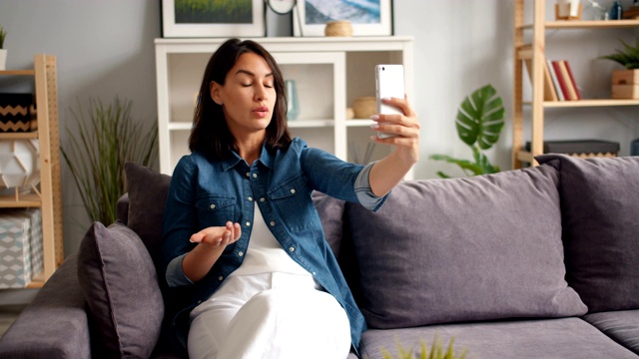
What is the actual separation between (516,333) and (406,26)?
2566mm

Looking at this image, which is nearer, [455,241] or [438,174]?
[455,241]

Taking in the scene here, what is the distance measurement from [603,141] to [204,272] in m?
3.01

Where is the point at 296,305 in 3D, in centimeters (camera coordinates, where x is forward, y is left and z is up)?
(160, 5, -26)

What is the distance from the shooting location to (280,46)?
372cm

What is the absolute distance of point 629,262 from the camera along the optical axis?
6.91ft

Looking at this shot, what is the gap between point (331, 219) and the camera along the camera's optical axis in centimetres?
209

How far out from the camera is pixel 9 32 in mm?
3949

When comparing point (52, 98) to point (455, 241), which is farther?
point (52, 98)

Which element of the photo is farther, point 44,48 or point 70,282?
point 44,48

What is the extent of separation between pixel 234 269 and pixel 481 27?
283 centimetres

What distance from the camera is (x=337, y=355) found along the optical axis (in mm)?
1712

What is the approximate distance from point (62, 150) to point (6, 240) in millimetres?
672

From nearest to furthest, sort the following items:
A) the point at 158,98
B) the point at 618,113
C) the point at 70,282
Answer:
the point at 70,282
the point at 158,98
the point at 618,113

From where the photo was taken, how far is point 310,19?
4.01 metres

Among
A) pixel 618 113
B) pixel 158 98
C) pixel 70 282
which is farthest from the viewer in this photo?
pixel 618 113

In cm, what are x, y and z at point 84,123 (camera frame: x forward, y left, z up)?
(402, 123, 30)

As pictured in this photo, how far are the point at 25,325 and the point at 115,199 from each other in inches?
94.2

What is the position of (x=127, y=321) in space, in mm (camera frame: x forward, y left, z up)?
(1674, 419, -310)

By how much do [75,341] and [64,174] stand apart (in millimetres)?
2672

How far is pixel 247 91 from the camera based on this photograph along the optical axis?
2.01 m

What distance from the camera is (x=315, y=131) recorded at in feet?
12.6

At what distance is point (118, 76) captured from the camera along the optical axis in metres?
4.04
